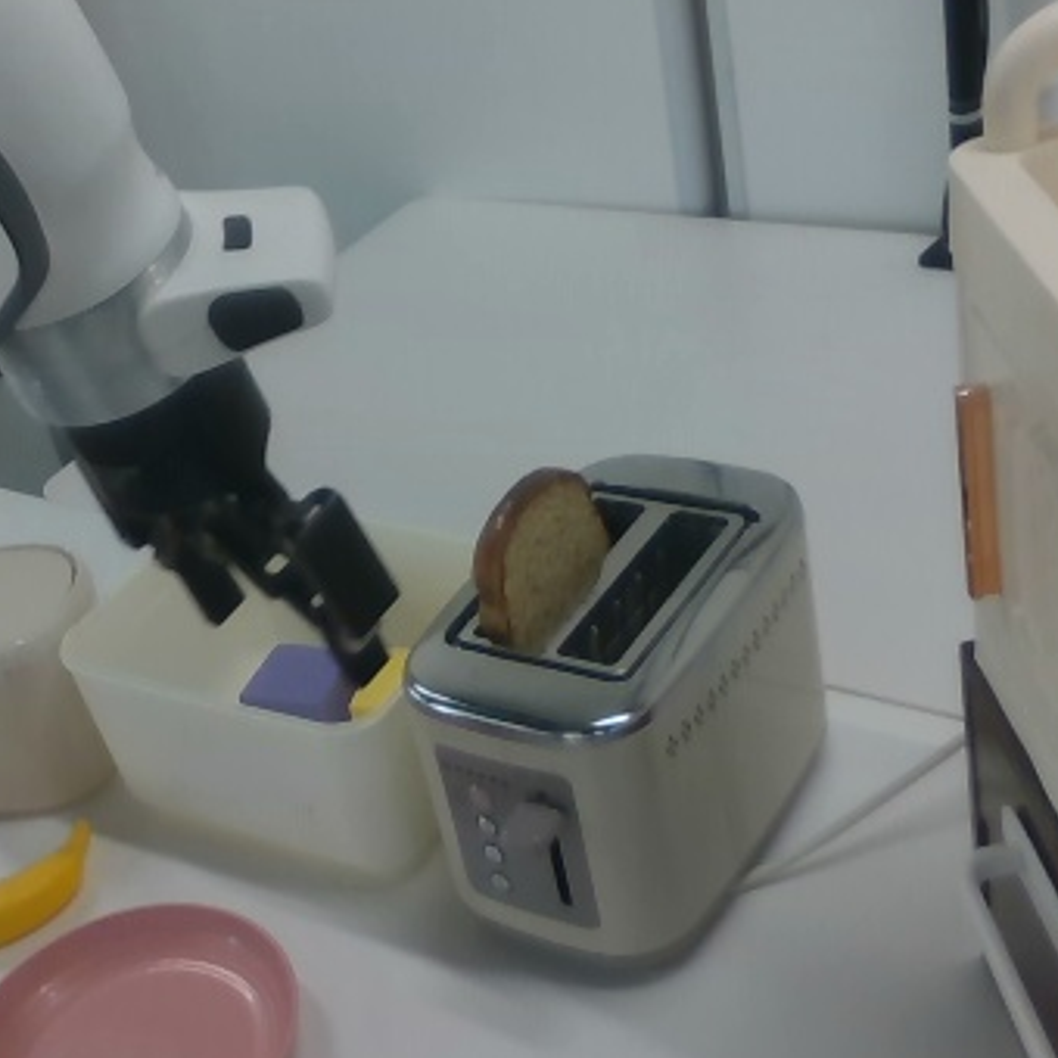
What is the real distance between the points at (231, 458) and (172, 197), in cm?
10.1
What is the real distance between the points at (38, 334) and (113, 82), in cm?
8.9
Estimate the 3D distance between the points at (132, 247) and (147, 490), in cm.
10.3
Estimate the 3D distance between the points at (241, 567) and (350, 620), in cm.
5.2
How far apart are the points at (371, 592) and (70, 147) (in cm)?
21.7
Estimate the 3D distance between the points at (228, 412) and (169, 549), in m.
0.100
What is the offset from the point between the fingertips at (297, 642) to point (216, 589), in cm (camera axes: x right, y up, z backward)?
-3.6, 2.3, -1.8
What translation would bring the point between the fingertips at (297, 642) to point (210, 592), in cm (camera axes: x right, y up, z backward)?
-3.9, 2.1, -1.6
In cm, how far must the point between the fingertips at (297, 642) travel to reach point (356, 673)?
5.1
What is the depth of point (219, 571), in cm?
83.4
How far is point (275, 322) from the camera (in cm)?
66.6
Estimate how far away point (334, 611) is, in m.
0.729
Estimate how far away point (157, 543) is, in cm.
79.0
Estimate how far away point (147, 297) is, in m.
0.654
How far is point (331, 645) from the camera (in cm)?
76.2
